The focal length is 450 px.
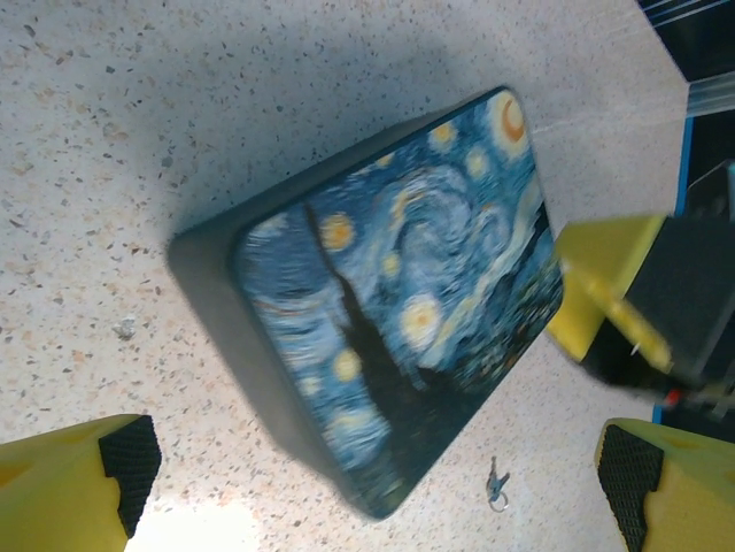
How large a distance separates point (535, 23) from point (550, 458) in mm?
384

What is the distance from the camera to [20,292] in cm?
15.7

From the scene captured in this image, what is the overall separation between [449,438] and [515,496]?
9.12 inches

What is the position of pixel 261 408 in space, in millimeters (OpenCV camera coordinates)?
(-48, 60, 200)

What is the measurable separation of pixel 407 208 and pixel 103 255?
0.393 feet

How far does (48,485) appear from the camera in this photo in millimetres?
65

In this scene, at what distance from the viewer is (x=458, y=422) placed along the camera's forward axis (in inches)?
7.92

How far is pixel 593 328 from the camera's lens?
27.2cm

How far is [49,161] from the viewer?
0.161 m

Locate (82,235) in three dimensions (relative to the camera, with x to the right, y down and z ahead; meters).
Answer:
(-0.108, -0.015, 0.168)

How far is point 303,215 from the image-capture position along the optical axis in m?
0.144

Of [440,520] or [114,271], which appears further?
[440,520]

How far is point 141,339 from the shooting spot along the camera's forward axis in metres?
0.183

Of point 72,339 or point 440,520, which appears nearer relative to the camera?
point 72,339

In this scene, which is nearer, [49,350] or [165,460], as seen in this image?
[49,350]

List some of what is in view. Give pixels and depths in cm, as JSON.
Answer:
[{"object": "key", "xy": [496, 483], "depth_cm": 35.8}, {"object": "box", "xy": [391, 311], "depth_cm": 17.1}]

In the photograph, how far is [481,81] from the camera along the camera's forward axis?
1.061 feet

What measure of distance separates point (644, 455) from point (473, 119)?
15.7cm
